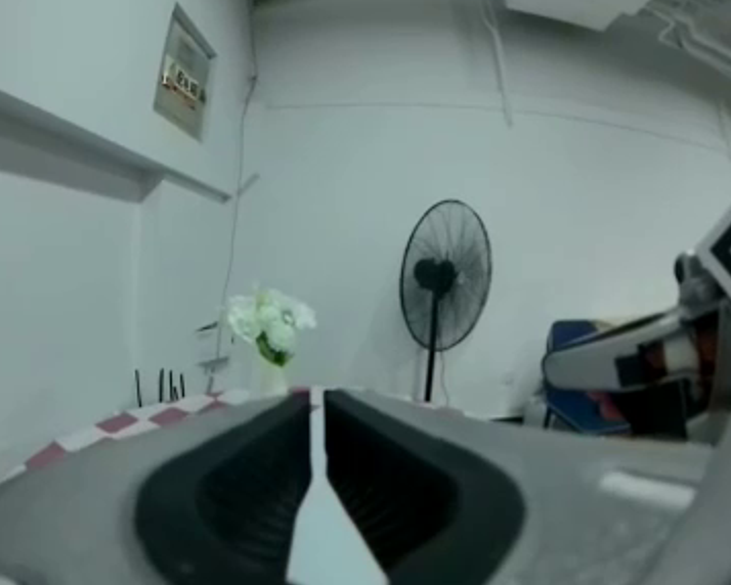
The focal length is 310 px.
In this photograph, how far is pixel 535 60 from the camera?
1.70 meters

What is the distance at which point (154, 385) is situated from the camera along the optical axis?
1.15 metres

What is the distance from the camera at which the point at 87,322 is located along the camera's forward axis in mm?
826

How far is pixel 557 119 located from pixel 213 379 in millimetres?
2717

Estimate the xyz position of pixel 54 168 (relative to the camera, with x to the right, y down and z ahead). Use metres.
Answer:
(-0.931, -0.347, 0.595)

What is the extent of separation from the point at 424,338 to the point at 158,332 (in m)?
1.29

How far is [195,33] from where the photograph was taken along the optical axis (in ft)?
3.27

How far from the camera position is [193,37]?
1.01 m

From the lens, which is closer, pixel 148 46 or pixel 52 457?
pixel 52 457

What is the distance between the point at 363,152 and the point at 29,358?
72.39 inches

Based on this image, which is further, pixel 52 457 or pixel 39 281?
pixel 39 281

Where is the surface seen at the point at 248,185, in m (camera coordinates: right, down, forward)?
(-0.704, -0.653, 1.715)

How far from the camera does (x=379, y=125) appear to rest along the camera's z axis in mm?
1713

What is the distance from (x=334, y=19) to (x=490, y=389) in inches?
103.37

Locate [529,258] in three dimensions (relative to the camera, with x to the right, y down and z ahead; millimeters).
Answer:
(1016, -184, 1858)

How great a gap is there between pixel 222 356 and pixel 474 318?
1.39 m

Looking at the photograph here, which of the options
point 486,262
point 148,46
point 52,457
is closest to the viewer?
point 52,457

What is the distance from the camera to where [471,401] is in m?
1.96

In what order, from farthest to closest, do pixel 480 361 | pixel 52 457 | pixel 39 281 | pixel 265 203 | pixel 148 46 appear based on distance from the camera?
pixel 480 361 > pixel 265 203 > pixel 148 46 > pixel 39 281 > pixel 52 457

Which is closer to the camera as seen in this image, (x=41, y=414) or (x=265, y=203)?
(x=41, y=414)

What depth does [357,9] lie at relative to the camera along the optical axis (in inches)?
61.91

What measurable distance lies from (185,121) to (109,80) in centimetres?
53.0

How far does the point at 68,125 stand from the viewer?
1.716ft
